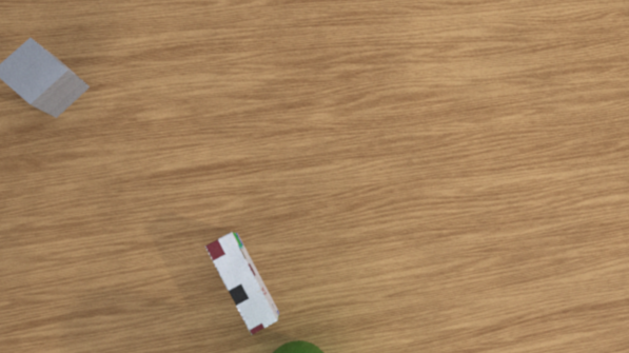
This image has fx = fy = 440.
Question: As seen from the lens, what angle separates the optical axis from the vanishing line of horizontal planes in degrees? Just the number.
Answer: 81

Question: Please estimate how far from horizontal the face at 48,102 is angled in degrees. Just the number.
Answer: 90

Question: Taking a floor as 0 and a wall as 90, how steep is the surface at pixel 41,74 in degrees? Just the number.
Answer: 0

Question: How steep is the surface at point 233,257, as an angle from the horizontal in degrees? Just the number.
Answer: 0

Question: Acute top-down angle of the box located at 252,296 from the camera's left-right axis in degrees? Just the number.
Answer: 62

